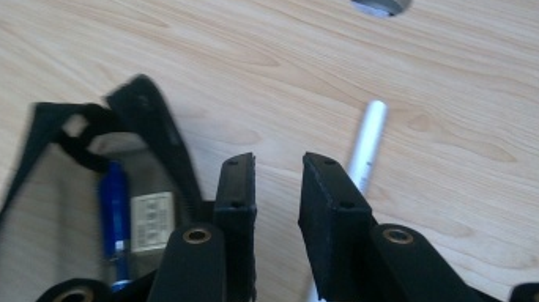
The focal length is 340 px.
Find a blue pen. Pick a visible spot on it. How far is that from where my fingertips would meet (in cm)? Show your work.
Where the fingertips would meet: at (270, 187), depth ≈ 11.2 cm
Blue pen: at (112, 187), depth ≈ 20.6 cm
Ahead = object depth - fingertip depth = 20.6 - 11.2 = 9.4 cm
Right of the fingertips ≈ -8.8 cm
Down from the fingertips ≈ 0.6 cm
Distance = √(ahead² + right² + down²) = √(9.4² + (-8.8)² + 0.6²) = 12.9 cm
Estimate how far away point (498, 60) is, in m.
0.242
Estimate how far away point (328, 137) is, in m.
0.222
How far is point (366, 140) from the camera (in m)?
0.207
